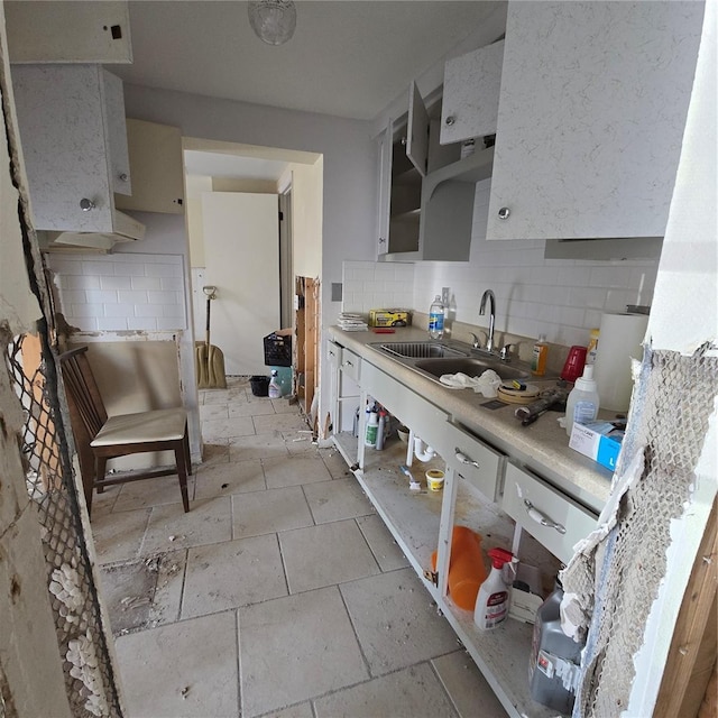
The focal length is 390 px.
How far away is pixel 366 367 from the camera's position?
2.23 metres

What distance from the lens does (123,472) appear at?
8.66ft

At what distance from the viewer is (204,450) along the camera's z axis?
2.93 meters

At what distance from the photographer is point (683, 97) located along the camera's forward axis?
870 millimetres

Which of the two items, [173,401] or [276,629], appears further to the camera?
[173,401]

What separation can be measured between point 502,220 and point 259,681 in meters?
1.77

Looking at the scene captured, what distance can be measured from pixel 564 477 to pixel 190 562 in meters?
1.76

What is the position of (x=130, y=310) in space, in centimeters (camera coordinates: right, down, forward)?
(-147, -31, 250)

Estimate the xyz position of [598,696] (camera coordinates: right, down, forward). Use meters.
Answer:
(0.38, 0.53, 0.62)

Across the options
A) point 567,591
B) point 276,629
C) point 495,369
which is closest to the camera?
point 567,591

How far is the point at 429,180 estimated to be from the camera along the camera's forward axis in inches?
80.3

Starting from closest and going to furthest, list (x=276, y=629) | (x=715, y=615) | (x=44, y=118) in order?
(x=715, y=615), (x=44, y=118), (x=276, y=629)

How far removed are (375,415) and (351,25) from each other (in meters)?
2.06

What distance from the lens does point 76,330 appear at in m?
2.42

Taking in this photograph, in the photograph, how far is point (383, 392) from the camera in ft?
6.60

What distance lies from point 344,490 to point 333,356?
0.92 m

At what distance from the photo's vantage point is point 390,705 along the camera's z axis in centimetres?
130

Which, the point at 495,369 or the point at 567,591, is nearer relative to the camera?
the point at 567,591

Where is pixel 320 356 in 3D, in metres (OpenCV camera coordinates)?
(-0.30, -0.02, 3.06)

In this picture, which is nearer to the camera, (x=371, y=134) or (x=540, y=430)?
(x=540, y=430)

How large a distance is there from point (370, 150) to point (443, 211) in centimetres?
99

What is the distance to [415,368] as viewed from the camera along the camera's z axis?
5.74 feet

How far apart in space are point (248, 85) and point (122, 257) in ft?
4.15
